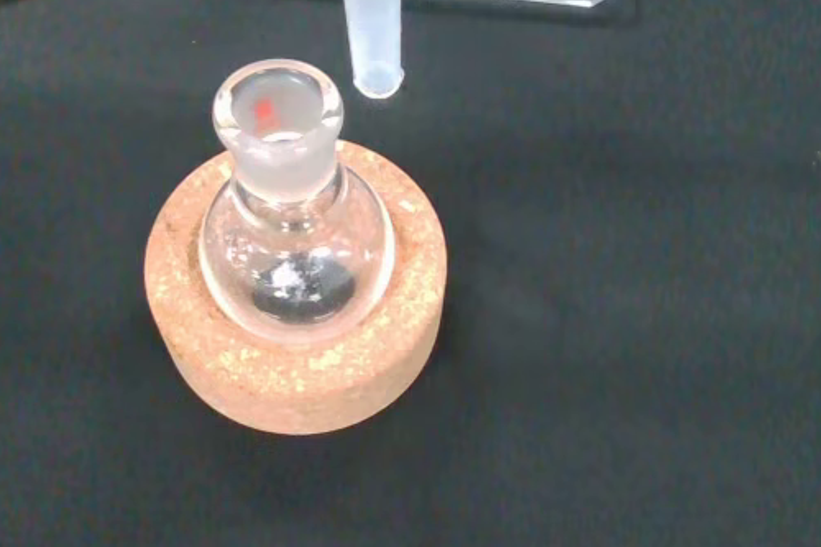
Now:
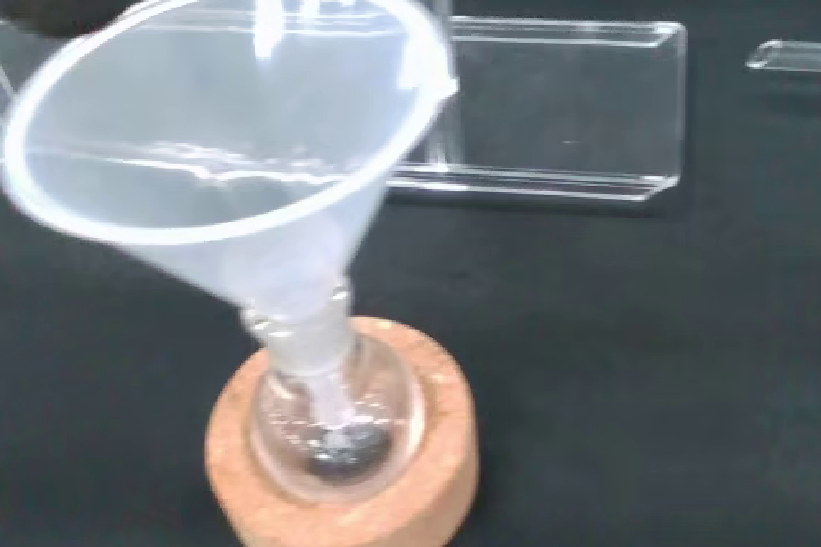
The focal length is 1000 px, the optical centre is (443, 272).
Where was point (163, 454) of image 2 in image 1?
[78, 289]
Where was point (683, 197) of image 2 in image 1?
[633, 3]
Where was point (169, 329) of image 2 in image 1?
[65, 143]
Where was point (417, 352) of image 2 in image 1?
[379, 176]
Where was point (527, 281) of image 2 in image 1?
[477, 95]
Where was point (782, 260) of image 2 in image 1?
[739, 76]
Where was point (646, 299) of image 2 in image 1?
[603, 117]
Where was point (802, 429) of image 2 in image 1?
[764, 253]
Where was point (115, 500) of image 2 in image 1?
[27, 343]
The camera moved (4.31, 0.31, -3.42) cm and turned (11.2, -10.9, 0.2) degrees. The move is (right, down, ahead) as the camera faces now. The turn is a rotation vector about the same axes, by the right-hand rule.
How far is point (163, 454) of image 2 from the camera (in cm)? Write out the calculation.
Match in image 1: (78, 289)
Lens distortion: small
With the camera's turn undone = (78, 289) rotated by (-11.2, 10.9, -0.2) degrees = (277, 483)
Disparity in x = 277 - 163 = 114 px
Pixels from centre = 277 - 443 = -166 px
Depth = (focal length · move right - pixels from centre · move ahead) / disparity = (1000 · 4.31 - (-166) · (-3.42)) / 114 = (4310 - 567.72) / 114 = 3742.28 / 114 = 32.8 cm
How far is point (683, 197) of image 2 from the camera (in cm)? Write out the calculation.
Match in image 1: (633, 3)
Lens distortion: small
With the camera's turn undone = (633, 3) rotated by (-11.2, 10.9, -0.2) degrees = (830, 195)
Disparity in x = 830 - 683 = 147 px
Pixels from centre = 830 - 443 = 387 px
Depth = (focal length · move right - pixels from centre · move ahead) / disparity = (1000 · 4.31 - 387 · (-3.42)) / 147 = (4310 - (-1323.54)) / 147 = 5633.54 / 147 = 38.3 cm
